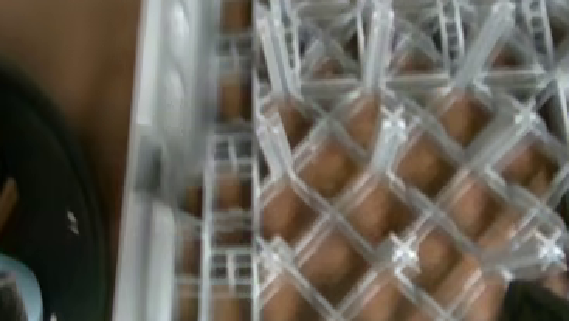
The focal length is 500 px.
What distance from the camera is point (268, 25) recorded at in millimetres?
239

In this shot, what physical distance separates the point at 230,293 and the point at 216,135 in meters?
0.093

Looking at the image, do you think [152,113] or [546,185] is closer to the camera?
[152,113]

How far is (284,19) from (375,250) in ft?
0.517

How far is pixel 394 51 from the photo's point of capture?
0.314 meters

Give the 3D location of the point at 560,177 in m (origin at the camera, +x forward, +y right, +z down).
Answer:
(0.289, 0.154, 0.009)

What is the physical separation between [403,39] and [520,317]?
24.7 centimetres

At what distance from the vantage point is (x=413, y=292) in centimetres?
28.9

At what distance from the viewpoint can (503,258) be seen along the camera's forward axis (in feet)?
0.930

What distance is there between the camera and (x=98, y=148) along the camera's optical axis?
1.090 ft

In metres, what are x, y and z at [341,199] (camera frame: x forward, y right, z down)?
(0.303, 0.033, 0.022)

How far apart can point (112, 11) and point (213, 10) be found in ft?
0.284

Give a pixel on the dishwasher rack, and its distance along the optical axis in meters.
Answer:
(388,149), 0.252 meters

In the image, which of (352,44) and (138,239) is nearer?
(138,239)

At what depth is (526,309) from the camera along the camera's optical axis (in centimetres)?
9.1

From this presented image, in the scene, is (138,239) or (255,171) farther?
(255,171)

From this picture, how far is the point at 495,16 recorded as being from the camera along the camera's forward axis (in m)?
0.240

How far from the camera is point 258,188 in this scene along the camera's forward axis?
0.299 m
